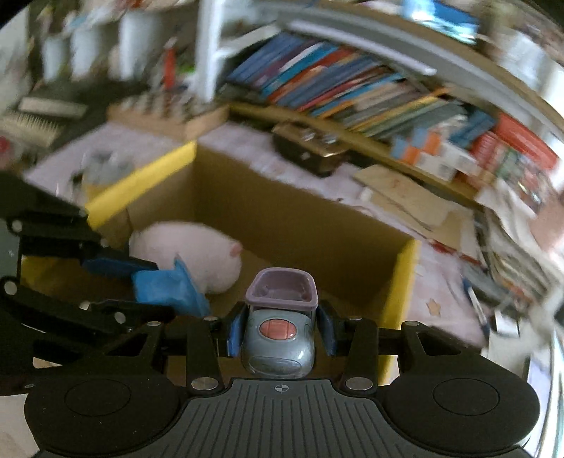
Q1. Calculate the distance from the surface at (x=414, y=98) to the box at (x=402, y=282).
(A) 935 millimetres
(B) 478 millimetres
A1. B

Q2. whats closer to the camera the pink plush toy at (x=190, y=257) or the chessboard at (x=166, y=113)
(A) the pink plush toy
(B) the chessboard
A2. A

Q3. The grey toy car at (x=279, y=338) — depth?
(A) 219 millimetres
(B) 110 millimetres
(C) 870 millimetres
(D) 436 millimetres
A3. B

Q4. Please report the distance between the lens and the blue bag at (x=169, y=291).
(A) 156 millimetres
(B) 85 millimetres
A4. A

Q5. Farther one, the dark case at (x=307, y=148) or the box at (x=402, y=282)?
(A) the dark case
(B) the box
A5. A

